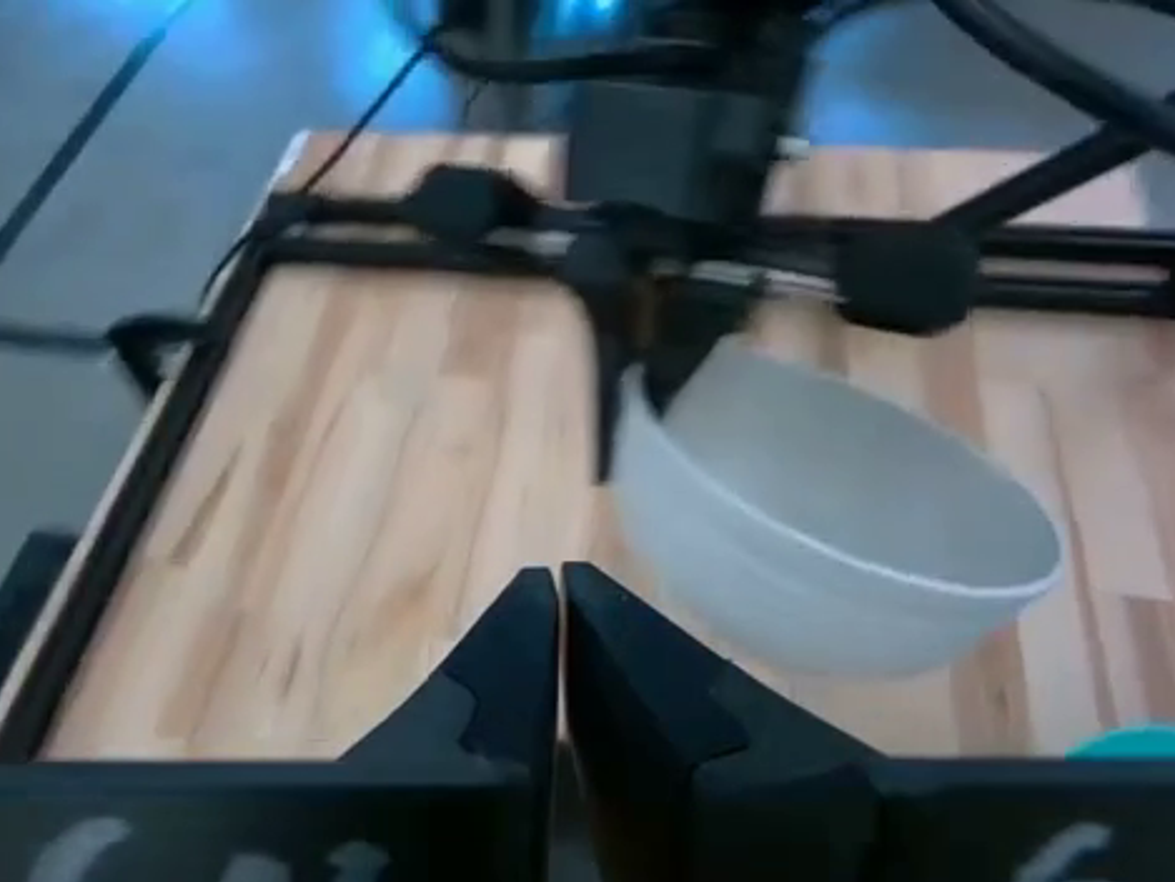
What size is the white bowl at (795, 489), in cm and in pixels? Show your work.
Real span ≈ 12.5 cm
Edges: (620, 433), (1009, 617)
Span in the image = √((1009 − 620)² + (617 − 433)²) = 430 px
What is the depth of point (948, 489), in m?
0.299
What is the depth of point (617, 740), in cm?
7.6
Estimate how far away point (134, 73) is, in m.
2.511
